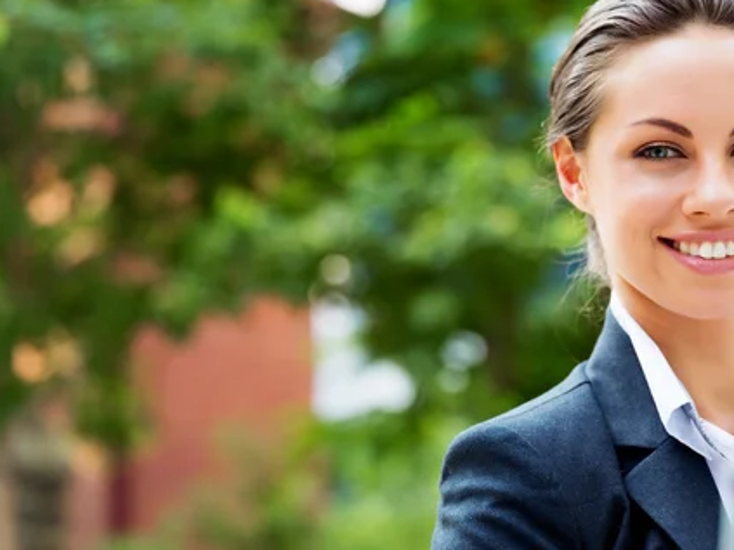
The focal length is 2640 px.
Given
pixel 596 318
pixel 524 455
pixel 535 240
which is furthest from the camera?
pixel 535 240

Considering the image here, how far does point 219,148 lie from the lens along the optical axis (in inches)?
572

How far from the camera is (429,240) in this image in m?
11.9

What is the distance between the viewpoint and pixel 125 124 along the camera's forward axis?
1548cm

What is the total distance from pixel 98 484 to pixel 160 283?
450 inches

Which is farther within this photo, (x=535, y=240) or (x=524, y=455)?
(x=535, y=240)

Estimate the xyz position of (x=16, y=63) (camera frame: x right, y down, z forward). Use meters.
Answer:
(-1.70, -1.02, 12.81)

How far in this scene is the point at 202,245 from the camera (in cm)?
1337

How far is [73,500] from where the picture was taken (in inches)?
945

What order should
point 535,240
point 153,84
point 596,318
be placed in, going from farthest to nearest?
point 153,84, point 535,240, point 596,318

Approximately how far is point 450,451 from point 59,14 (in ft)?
35.4

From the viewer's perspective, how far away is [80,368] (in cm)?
1585

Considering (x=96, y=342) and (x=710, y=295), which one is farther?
(x=96, y=342)

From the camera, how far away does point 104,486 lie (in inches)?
1033

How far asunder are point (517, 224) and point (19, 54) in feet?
8.92

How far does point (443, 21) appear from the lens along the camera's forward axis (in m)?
13.1

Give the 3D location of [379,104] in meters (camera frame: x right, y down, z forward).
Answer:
(0.06, -0.89, 13.83)

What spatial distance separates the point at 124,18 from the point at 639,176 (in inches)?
440

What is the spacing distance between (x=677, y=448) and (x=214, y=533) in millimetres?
20717

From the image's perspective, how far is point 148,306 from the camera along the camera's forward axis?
14575 millimetres

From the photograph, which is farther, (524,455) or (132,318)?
(132,318)

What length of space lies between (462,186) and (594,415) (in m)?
9.39

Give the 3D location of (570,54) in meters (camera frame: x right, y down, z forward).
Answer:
(0.21, -0.23, 2.75)
